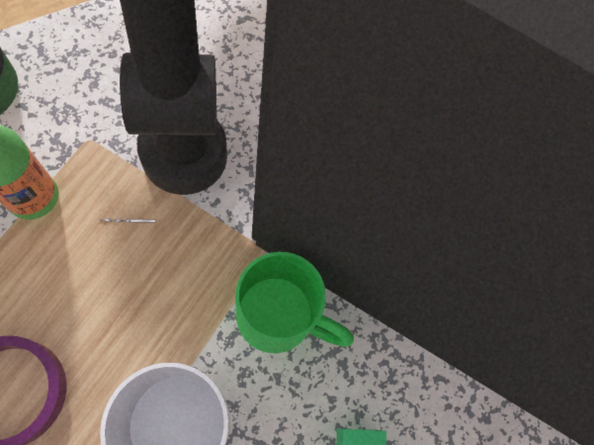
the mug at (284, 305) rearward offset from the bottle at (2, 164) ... 9.4 cm
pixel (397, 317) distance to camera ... 53.4 cm
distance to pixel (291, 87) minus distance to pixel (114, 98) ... -33.1 cm
